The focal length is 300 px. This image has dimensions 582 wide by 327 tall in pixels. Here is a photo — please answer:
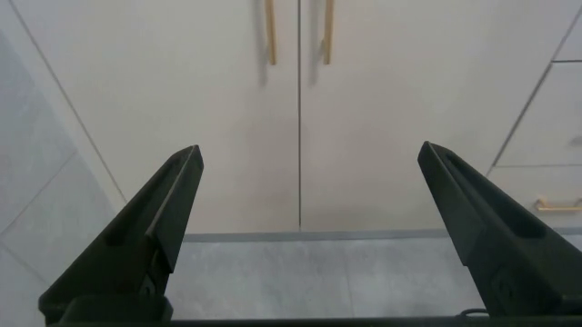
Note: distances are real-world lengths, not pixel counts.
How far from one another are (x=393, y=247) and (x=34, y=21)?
2.797ft

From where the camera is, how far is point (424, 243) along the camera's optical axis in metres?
0.810

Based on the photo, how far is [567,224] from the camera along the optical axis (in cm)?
72.7

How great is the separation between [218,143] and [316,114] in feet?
0.600

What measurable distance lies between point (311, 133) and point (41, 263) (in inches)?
19.38

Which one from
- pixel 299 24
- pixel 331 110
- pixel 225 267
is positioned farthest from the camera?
pixel 225 267

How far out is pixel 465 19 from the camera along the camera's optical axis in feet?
1.327

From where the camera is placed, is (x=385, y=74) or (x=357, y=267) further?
(x=357, y=267)

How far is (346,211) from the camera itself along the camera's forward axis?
663mm

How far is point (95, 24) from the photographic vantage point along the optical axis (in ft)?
1.344

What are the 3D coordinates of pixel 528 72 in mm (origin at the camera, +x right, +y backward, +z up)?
(369, -457, 145)

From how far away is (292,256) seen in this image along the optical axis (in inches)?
31.15

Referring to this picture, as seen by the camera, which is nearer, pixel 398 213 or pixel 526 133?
pixel 526 133

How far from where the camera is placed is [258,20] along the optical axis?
40.4cm

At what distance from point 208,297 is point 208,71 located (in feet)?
1.786

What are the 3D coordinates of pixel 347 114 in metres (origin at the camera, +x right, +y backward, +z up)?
(0.097, -0.502, 0.086)

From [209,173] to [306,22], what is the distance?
33.3 centimetres

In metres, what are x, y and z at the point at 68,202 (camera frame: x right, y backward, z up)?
(-0.402, -0.537, -0.066)

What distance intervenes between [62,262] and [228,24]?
1.622 ft

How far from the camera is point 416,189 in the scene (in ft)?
2.044

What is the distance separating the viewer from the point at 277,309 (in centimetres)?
70.1

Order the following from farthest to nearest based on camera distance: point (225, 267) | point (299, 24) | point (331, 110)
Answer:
point (225, 267) > point (331, 110) > point (299, 24)

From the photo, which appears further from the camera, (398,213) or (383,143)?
(398,213)
